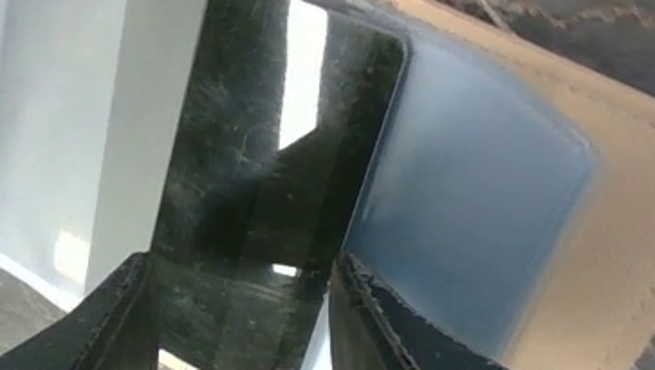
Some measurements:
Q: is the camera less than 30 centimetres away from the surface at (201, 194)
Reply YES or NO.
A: YES
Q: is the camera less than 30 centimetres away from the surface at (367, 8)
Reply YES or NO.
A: YES
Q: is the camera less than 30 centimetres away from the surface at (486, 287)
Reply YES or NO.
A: YES
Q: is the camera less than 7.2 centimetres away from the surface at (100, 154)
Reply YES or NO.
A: NO
